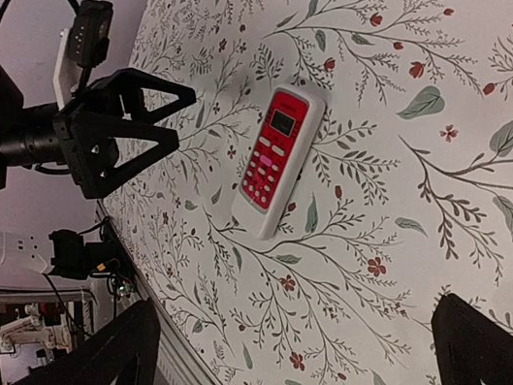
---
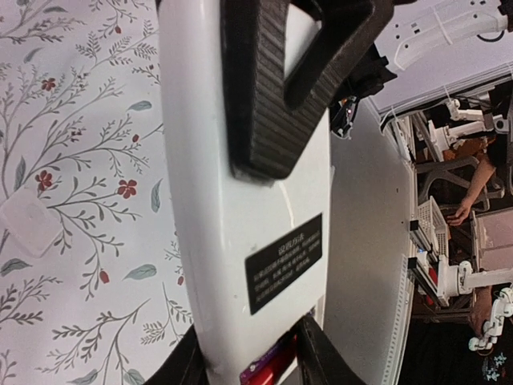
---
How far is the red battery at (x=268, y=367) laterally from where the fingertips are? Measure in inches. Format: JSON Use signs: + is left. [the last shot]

{"left_in": -0.2}

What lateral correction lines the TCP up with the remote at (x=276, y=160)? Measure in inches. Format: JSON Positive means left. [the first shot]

{"left_in": 0.5}

